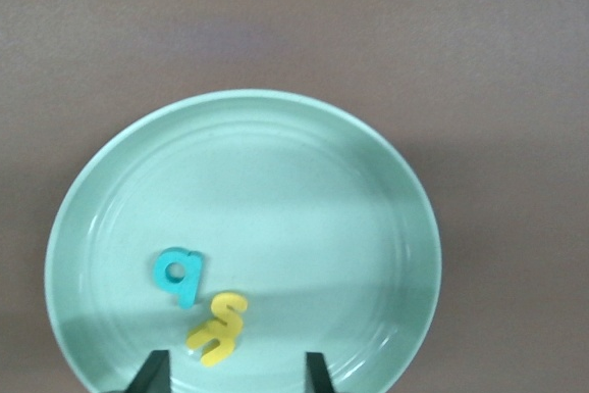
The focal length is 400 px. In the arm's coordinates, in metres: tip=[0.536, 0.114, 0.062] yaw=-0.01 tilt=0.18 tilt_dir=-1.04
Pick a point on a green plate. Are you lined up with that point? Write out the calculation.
Green plate: at (309, 219)
Spot straight below the gripper: (234, 308)
Error right in the image ≈ 0.043 m
Error up in the image ≈ 0.048 m
Image right, in the arm's axes = (cos(yaw), sin(yaw)) = (cos(-0.01), sin(-0.01)) = (1.000, -0.010)
Image up, in the arm's axes = (-sin(yaw), cos(yaw)) = (0.010, 1.000)
Move = error right · image right + error up · image up = 0.043 · (1.000, -0.010) + 0.048 · (0.010, 1.000) = (0.043, 0.048) m
Goal = tip + move = (0.536, 0.114) + (0.043, 0.048) = (0.579, 0.162) m
Length of the move = √(0.043² + 0.048²) = 0.064 m
Lined up (within 0.02 m)? 0.064 ≥ 0.02, so no
